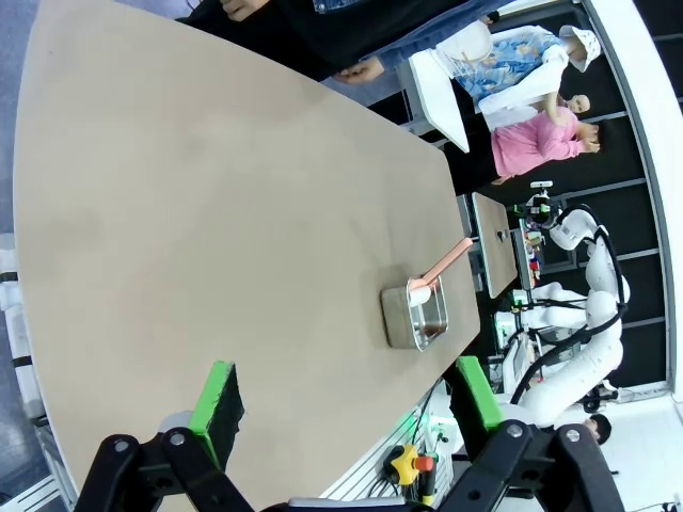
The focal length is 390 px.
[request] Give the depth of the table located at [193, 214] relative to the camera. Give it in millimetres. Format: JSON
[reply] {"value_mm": 359}
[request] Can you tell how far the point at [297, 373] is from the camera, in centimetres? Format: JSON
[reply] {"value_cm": 44.3}
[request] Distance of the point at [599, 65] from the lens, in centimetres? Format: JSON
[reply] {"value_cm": 329.6}
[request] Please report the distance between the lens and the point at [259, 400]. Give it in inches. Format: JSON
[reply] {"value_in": 15.2}
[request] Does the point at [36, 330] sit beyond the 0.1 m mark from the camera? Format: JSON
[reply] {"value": true}
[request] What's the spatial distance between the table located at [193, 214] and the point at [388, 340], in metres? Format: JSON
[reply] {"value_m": 0.407}
